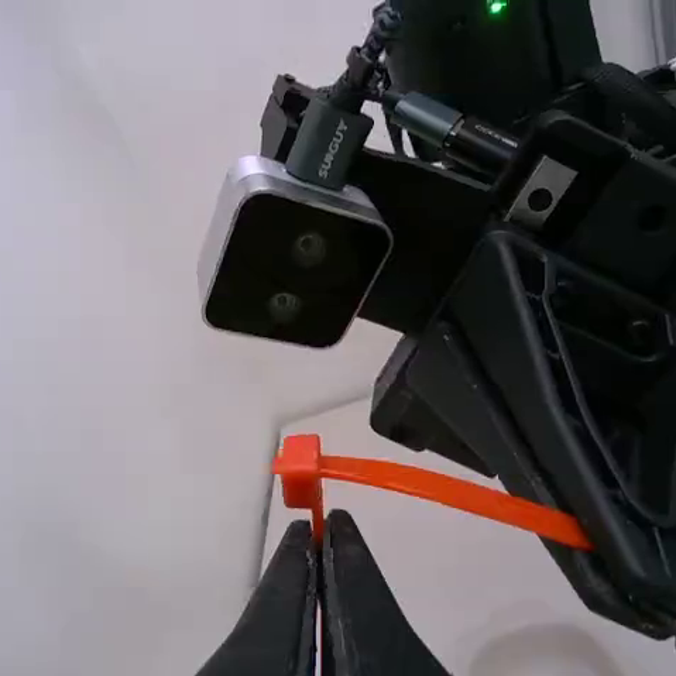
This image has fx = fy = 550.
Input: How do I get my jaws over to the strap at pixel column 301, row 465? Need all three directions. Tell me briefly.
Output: About 0.3cm left, 2.3cm up and 0.8cm back.
